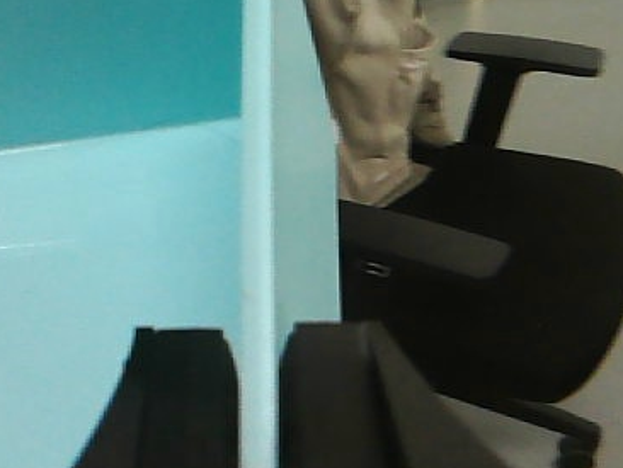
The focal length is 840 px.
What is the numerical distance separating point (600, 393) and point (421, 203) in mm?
541

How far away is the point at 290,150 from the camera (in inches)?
6.78

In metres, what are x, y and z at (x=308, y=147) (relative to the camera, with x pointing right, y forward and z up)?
(0.000, 0.209, 0.022)

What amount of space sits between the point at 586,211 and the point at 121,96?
3.582ft

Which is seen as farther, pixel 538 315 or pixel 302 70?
pixel 538 315

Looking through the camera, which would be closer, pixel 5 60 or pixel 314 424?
pixel 314 424

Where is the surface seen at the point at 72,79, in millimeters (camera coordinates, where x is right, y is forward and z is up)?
(-73, 251, 47)

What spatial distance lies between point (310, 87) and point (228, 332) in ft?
0.243

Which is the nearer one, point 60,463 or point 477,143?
point 60,463

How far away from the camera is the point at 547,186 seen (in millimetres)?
1305

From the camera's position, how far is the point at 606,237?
120.7 centimetres

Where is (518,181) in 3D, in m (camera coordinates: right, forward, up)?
(0.316, 1.321, 0.083)

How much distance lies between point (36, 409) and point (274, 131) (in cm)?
13.7

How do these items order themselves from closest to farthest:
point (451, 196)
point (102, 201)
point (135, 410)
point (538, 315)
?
point (135, 410), point (102, 201), point (538, 315), point (451, 196)

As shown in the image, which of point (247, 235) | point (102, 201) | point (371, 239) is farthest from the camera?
point (371, 239)

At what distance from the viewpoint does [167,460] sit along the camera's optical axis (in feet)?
0.297

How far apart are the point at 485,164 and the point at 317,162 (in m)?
1.172

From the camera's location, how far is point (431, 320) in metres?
1.047

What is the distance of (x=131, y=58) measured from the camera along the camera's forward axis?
246 millimetres

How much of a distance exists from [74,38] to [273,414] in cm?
16.3

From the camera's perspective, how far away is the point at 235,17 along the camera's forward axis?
24.5 cm

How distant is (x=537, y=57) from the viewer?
4.135 ft

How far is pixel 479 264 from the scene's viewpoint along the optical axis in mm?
844
